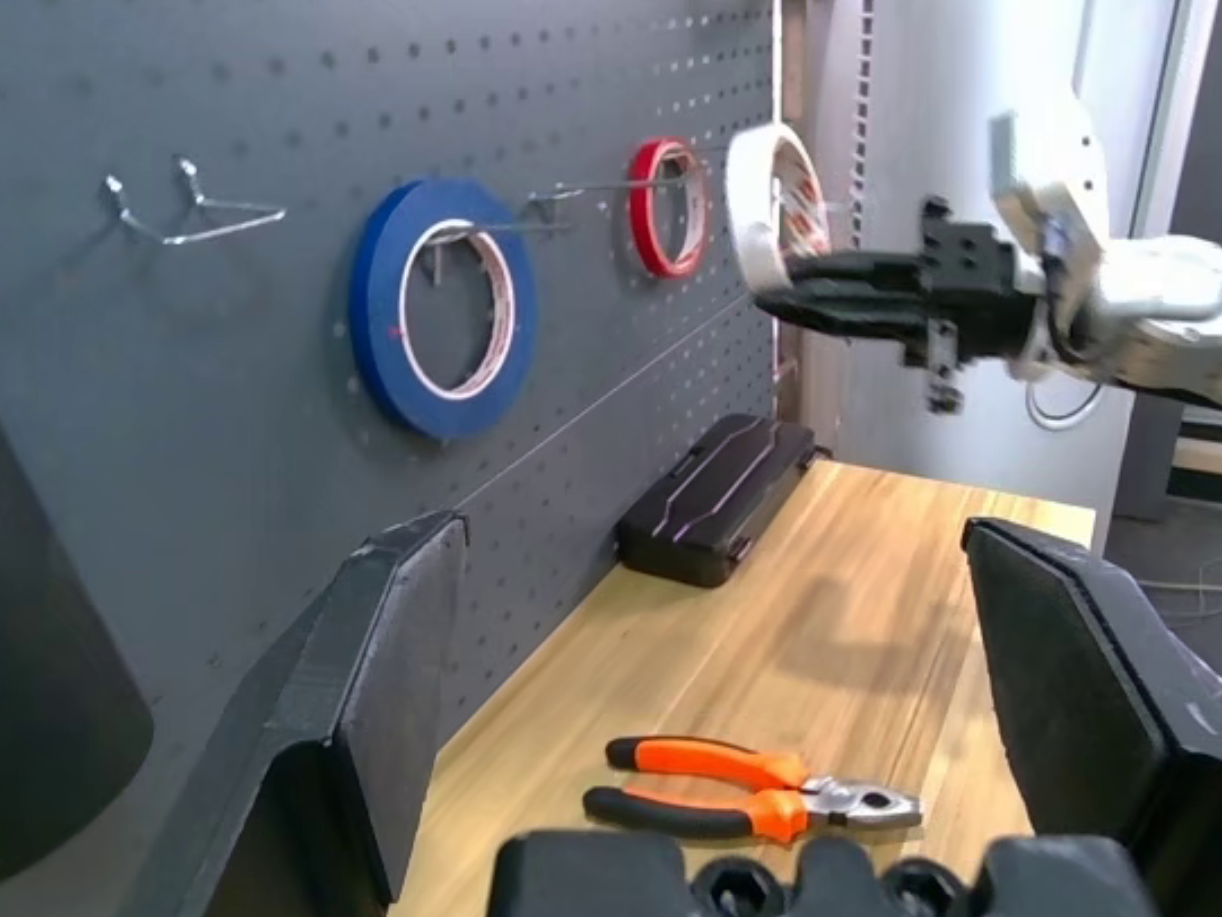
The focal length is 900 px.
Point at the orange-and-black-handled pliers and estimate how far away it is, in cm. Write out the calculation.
Location: (789, 800)
Edge pixels: (749, 836), (759, 753)
Size in pixels = sqrt((759 - 749)**2 + (836 - 753)**2) = 84 px
Physical size ~ 4.0 cm
Distance = focal length * physical size / size in pixels = 900 * 4.0 / 84 = 42.9 cm
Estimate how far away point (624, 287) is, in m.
0.561
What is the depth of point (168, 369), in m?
0.300
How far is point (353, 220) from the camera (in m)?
0.360
